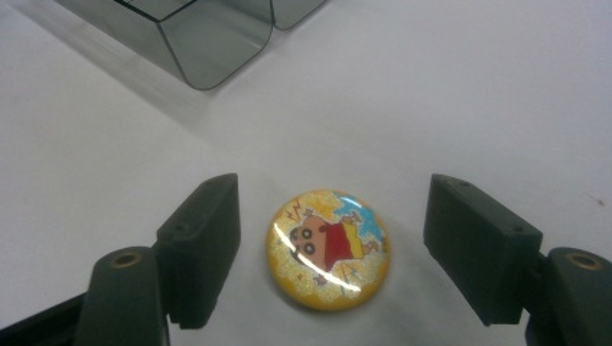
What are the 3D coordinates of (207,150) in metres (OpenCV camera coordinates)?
(-0.045, -0.011, 0.144)

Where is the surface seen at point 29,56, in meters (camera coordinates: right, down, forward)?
(-0.165, -0.070, 0.186)

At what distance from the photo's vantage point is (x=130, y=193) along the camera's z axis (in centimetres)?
13.4

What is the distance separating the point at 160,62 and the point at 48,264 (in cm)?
10.1

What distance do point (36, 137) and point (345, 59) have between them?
0.531 feet

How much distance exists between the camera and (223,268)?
7.9 cm

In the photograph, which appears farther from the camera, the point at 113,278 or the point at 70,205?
the point at 70,205

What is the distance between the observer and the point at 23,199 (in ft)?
0.44

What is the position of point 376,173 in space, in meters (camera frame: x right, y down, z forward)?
(0.030, 0.000, 0.133)

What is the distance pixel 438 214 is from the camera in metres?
0.09

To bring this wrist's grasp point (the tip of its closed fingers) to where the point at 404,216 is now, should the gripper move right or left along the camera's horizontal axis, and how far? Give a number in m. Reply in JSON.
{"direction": "right", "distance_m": 0.030}

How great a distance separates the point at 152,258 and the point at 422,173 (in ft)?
0.35

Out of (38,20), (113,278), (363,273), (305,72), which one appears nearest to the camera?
(113,278)

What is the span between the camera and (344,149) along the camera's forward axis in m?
0.14

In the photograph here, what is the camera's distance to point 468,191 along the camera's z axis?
0.08m

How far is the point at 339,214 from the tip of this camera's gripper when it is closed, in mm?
8

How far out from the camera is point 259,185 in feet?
0.44

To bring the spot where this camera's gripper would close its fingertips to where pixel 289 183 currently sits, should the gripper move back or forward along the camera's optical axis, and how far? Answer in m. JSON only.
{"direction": "forward", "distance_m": 0.020}

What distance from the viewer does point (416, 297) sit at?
0.352ft

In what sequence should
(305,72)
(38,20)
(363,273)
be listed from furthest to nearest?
(38,20) → (305,72) → (363,273)

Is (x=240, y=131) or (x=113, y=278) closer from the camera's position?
(x=113, y=278)

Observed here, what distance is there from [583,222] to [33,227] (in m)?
0.22

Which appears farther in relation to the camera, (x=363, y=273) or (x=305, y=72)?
(x=305, y=72)

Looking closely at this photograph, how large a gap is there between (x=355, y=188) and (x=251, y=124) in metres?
0.06

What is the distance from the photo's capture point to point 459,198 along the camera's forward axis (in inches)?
3.10

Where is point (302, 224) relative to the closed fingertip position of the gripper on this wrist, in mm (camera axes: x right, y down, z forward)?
(-10, 10, 1)

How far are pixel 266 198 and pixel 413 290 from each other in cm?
6.5
